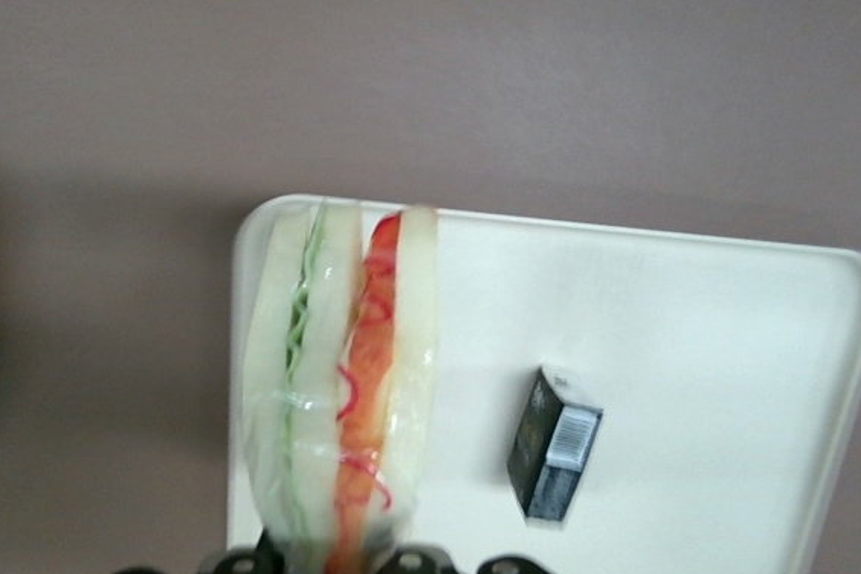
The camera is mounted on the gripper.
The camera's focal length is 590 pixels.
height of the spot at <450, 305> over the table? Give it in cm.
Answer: Its height is 0.0 centimeters.
